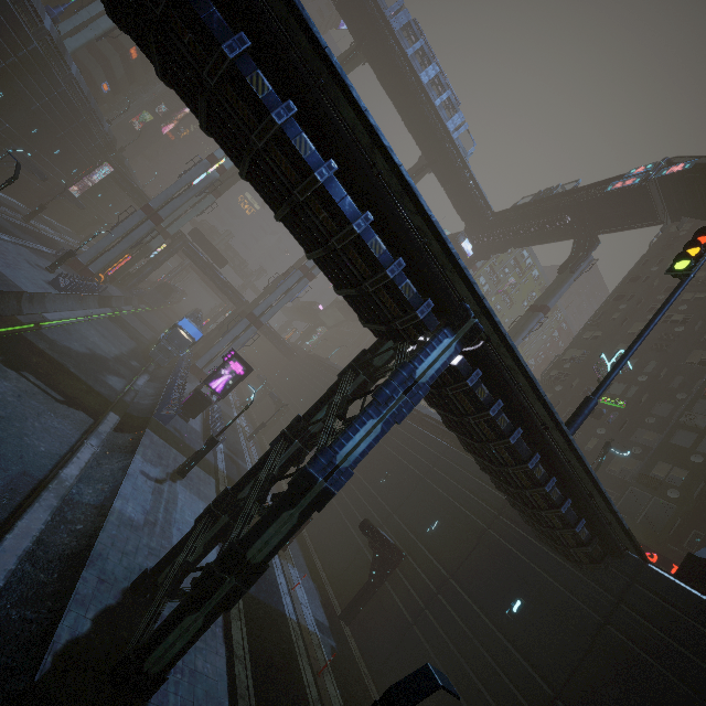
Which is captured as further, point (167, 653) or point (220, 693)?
point (220, 693)

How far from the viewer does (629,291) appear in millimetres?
38219

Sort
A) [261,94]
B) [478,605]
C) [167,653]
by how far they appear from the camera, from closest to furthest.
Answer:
1. [261,94]
2. [167,653]
3. [478,605]

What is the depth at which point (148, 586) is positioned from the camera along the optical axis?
385 inches

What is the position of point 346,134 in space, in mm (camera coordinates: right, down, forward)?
(-131, -4718, 7605)

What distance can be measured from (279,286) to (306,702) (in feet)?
127

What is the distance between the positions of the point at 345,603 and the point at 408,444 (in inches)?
443

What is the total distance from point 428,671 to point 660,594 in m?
13.2

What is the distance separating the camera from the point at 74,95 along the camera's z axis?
115 ft

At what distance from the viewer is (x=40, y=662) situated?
22.8ft

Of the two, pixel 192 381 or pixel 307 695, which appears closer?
pixel 307 695

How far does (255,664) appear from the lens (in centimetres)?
1152

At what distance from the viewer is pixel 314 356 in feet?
195

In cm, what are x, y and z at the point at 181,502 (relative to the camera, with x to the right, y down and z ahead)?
(-781, 680, 1606)

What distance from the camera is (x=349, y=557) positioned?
23359 millimetres

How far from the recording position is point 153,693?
25.6ft

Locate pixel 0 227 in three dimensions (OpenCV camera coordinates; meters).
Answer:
(-27.80, -9.88, 27.84)

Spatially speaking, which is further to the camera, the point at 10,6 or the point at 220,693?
the point at 10,6

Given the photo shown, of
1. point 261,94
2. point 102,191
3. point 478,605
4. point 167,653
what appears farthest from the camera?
point 102,191

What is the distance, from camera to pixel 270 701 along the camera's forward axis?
1079cm

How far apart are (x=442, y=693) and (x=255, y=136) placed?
2096 centimetres

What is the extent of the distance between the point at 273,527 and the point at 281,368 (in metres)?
58.2

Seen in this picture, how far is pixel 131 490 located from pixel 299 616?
31.1 feet
